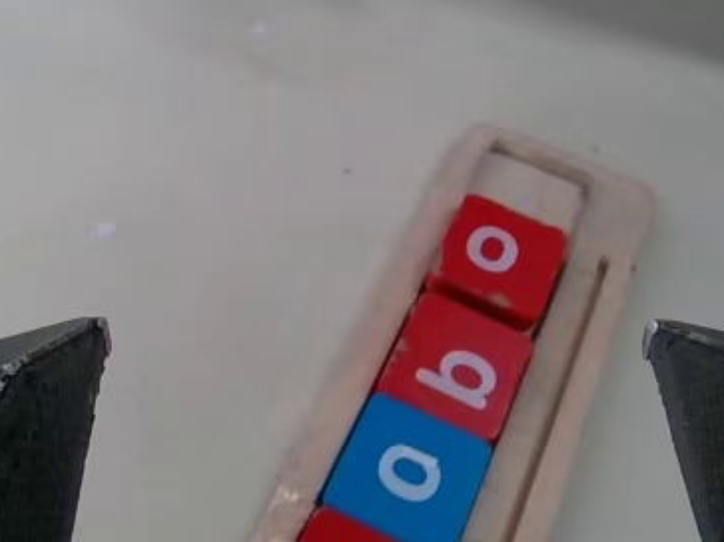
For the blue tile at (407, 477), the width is 3.0 centimeters.
